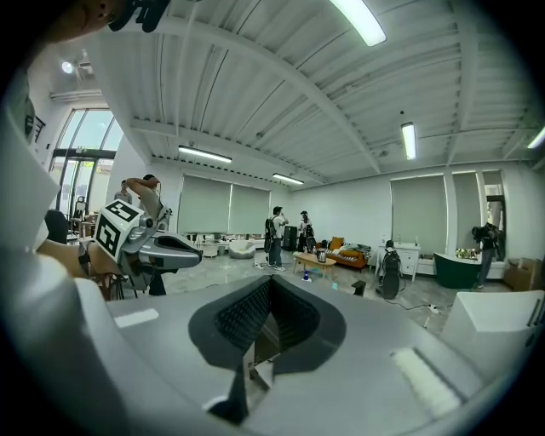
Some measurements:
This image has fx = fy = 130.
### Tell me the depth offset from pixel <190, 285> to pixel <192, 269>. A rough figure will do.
Approx. 0.7 meters

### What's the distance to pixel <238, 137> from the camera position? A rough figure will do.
Approx. 2.5 meters

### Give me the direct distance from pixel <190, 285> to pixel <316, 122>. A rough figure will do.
Approx. 3.7 meters

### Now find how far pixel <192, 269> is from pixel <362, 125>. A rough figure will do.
Approx. 4.6 meters

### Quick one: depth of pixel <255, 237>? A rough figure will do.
Approx. 5.5 meters

